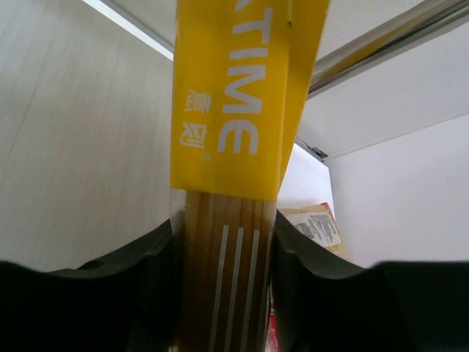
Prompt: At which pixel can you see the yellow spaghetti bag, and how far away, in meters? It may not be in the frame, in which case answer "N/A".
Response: 234,139, 0.10 metres

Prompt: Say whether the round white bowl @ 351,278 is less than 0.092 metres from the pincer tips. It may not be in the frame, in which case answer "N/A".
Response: N/A

